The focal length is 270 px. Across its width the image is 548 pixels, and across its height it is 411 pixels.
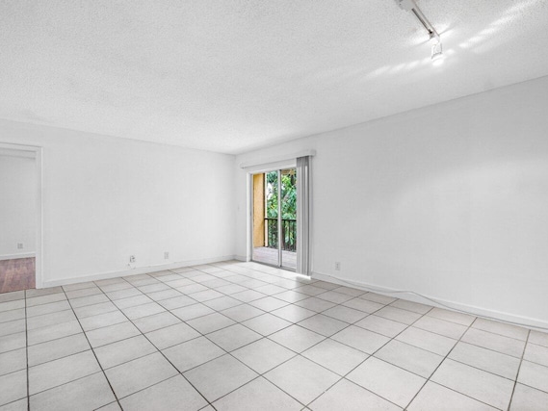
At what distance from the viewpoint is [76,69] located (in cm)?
254

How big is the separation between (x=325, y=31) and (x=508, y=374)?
293cm

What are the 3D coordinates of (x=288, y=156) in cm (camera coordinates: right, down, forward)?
(27, -95, 528)

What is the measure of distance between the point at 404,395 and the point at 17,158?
8.92 m

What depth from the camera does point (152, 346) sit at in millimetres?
2512

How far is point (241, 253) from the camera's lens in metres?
6.45

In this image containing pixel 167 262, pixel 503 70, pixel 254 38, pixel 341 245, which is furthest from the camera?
pixel 167 262

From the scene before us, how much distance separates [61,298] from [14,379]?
201 centimetres

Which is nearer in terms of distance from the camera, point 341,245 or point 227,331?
point 227,331

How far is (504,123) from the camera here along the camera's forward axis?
303 cm

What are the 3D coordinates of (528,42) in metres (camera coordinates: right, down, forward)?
(2.03, -1.30, 2.23)

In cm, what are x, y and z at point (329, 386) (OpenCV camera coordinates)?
(40, 129, 196)

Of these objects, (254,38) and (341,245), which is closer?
(254,38)

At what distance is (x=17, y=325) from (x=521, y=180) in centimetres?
561

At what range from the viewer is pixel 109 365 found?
7.23 feet

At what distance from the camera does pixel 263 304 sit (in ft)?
11.7

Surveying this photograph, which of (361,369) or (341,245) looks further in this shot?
(341,245)

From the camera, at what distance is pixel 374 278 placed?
4.11 m

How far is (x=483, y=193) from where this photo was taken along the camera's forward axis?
10.4 feet

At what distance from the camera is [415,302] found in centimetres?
368

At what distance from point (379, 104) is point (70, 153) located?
480 centimetres

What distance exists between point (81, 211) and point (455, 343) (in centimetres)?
543

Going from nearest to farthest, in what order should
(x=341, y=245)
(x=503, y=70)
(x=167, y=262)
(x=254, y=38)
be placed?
(x=254, y=38) → (x=503, y=70) → (x=341, y=245) → (x=167, y=262)
